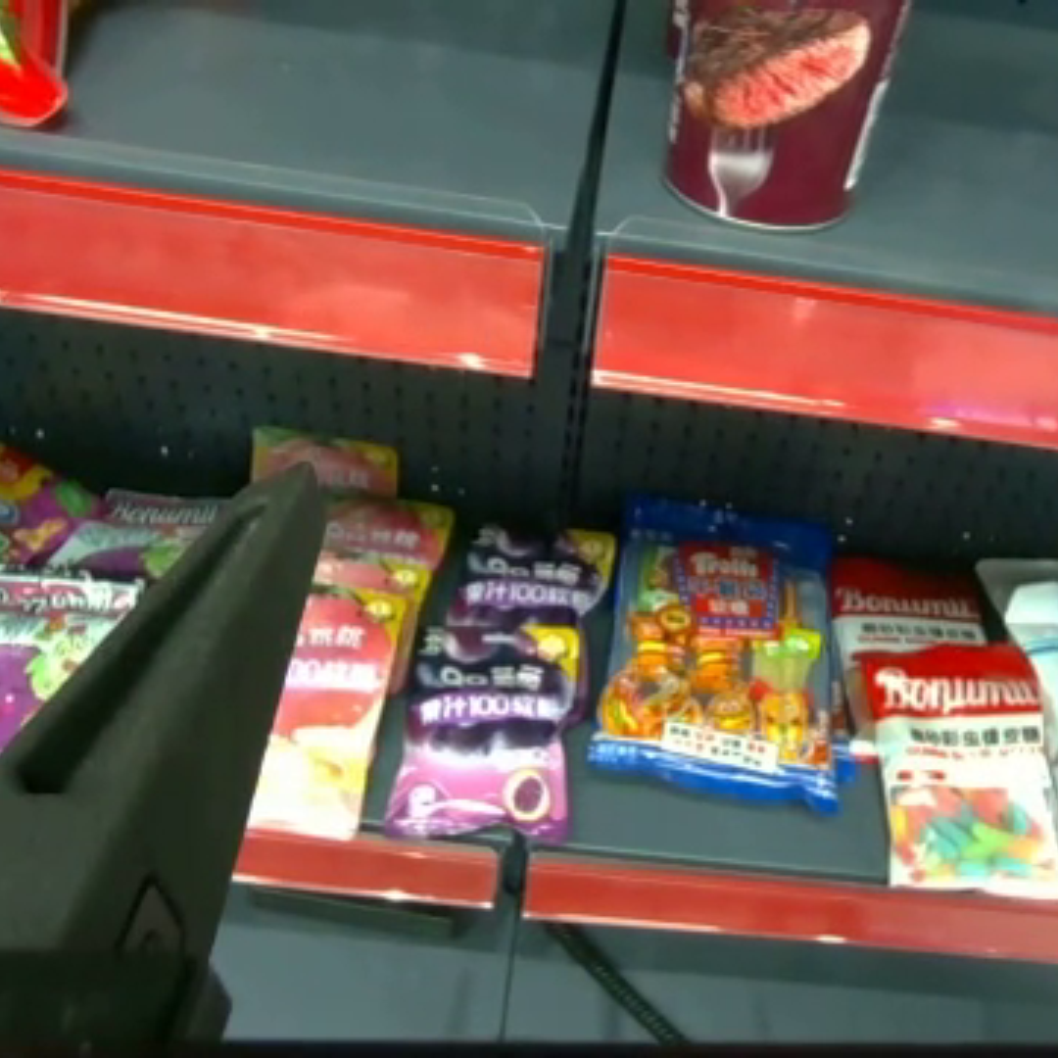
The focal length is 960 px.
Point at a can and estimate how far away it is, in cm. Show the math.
Pixel: (786, 63)
Opposite edges: (675, 97), (873, 118)
Size in pixels = sqrt((873 - 675)**2 + (118 - 97)**2) = 199 px
Actual size ~ 6.1 cm
Depth = focal length * actual size / size in pixels = 960 * 6.1 / 199 = 29.4 cm
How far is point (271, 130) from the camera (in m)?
0.314
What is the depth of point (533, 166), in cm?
32.1
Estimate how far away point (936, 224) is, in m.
0.330
